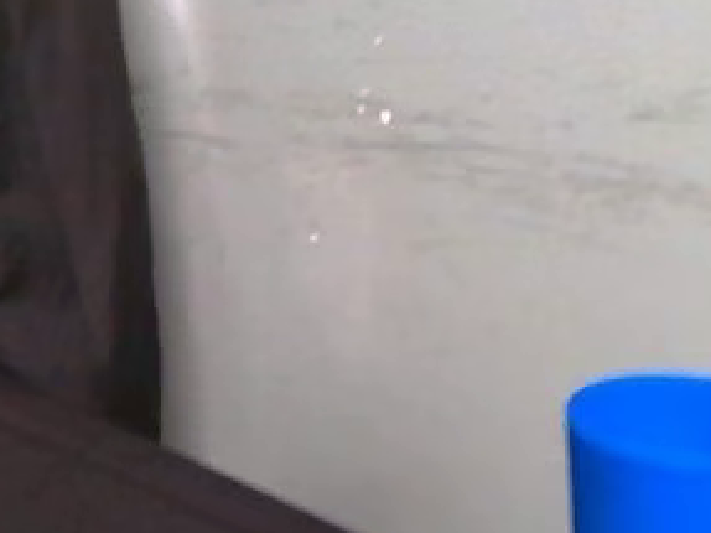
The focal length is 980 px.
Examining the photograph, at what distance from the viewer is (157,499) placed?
58.2 centimetres

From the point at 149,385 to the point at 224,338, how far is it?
0.136 metres

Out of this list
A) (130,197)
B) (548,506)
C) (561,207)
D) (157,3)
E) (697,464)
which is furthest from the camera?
(157,3)

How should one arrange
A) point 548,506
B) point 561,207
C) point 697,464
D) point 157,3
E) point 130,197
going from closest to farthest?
point 697,464, point 561,207, point 548,506, point 130,197, point 157,3

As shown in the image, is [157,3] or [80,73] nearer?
[80,73]

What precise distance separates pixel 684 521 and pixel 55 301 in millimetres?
669

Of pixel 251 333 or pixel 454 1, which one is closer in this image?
pixel 454 1

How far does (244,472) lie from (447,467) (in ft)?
0.967

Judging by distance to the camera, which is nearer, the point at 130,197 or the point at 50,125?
the point at 50,125

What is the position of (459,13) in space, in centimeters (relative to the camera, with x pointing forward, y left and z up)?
(76.3, -7.2, 18.2)

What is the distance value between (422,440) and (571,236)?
24.4 cm

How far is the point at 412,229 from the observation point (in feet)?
2.743

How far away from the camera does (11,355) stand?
0.813 meters

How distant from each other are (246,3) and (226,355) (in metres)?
0.361

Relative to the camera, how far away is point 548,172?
0.740 metres

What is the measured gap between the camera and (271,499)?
1.916ft

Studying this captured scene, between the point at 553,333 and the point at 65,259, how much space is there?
0.409 meters

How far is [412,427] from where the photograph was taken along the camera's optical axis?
34.84 inches

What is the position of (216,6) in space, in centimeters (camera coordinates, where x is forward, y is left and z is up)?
(93.6, 13.2, 24.1)

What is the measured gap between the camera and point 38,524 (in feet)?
1.802

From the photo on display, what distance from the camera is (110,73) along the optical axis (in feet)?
2.865

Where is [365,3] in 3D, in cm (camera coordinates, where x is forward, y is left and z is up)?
(81.9, -0.4, 20.7)

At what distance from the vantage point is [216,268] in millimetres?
1025
